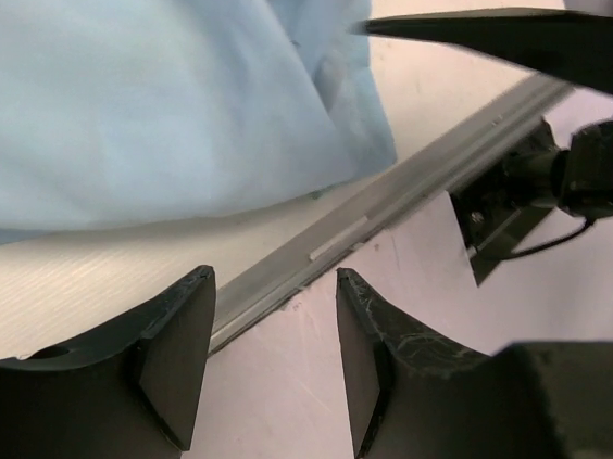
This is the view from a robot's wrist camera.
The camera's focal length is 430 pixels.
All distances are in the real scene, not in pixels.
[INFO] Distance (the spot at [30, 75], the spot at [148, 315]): 13.8 centimetres
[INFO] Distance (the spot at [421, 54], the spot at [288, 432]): 37.8 centimetres
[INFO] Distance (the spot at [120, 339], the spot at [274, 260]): 26.4 centimetres
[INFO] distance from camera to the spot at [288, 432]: 35.7 centimetres
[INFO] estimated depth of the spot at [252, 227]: 33.4 centimetres
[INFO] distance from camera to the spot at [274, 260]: 34.6 centimetres
